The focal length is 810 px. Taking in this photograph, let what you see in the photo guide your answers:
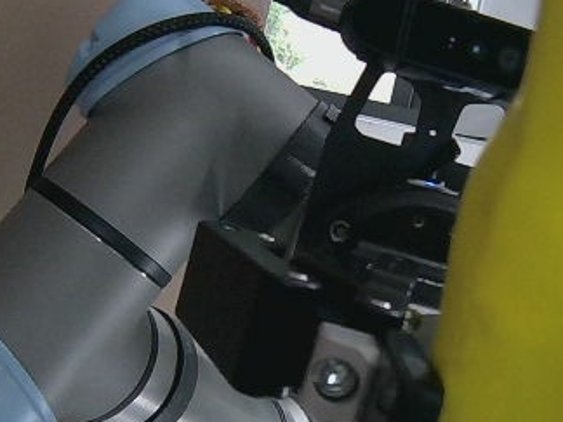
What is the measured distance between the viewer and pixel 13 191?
755 mm

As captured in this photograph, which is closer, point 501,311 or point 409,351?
point 501,311

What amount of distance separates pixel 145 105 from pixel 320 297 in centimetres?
21.8

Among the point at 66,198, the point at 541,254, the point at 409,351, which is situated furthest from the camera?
the point at 66,198

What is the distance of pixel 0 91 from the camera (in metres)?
0.709

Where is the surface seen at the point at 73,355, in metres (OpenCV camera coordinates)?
(-0.090, 0.063, 0.355)

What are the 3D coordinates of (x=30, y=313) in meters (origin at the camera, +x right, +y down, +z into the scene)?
(-0.107, 0.044, 0.350)

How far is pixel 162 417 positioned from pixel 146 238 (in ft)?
0.330

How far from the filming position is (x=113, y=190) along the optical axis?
0.360 m

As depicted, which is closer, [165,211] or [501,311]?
[501,311]

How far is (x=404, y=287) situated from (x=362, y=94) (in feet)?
0.371

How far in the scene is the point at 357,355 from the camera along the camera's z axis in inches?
5.91

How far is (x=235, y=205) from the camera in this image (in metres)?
0.374

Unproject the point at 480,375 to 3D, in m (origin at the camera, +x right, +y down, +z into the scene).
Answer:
(0.031, 0.026, 0.122)

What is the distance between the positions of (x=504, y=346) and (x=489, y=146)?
0.104ft

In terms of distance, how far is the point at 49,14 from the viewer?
0.753m

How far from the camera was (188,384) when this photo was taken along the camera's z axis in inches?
16.21

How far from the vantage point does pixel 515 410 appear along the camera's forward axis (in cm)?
12.0

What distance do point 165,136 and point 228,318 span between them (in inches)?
7.68

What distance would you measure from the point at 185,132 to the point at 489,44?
0.489ft

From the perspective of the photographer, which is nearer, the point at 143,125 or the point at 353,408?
the point at 353,408

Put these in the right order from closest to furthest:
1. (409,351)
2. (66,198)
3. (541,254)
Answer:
1. (541,254)
2. (409,351)
3. (66,198)

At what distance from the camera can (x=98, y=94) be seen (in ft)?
1.246
